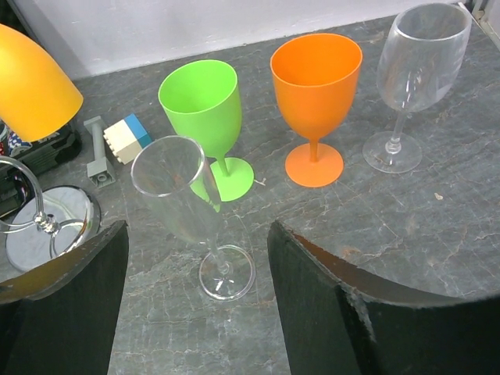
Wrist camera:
How far is the green goblet near (199, 91) from the end effector fingertips?
Around 267 mm to the green goblet near (199, 91).
How far in the gripper's pointing direction does the blue-and-white block near (126, 134) lie beyond the fingertips?
Looks like 325 mm.
How far forward is the orange goblet near (316, 60), measured from the fingertips along where the gripper points?
Approx. 249 mm.
Where is the blue-and-white block near (126, 134) left-right relative to the gripper fingers, and how far?
From here, 118 mm left.
For alignment with the orange goblet near (316, 60), what lateral step should the arm take?
It comes to 124 mm right.
